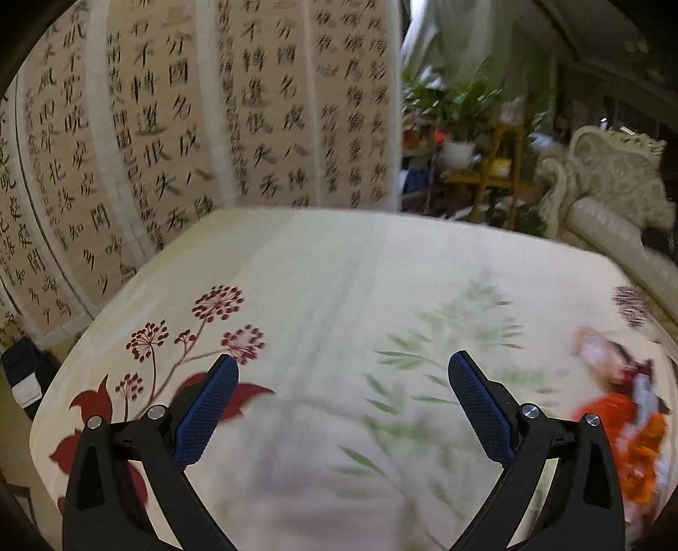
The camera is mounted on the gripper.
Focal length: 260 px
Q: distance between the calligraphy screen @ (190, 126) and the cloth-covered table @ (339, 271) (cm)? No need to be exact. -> about 62 cm
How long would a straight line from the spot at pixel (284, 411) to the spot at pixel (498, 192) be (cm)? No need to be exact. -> about 140 cm
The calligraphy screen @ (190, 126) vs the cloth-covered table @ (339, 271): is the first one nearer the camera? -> no
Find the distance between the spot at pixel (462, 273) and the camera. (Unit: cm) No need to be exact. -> about 28 cm
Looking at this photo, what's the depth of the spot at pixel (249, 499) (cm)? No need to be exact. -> about 12 cm
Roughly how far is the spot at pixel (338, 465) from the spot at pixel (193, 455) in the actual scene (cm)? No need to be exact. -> about 11 cm
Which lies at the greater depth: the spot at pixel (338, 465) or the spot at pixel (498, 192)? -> the spot at pixel (498, 192)
